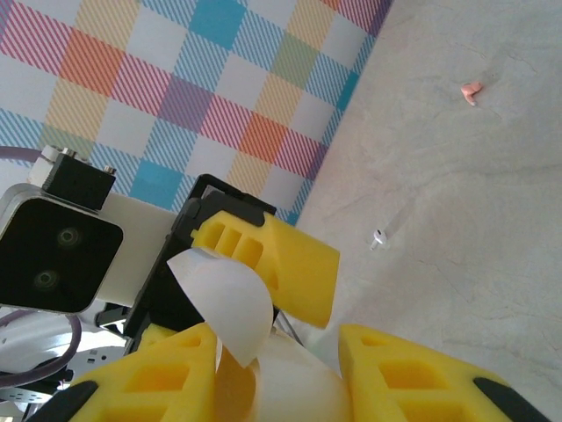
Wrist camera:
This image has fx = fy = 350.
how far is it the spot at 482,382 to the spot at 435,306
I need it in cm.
36.8 cm
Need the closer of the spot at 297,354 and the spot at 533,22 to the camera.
the spot at 297,354
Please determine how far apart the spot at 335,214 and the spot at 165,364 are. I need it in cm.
57.0 cm
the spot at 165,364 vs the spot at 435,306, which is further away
the spot at 435,306
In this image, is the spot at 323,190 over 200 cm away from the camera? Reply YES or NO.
NO
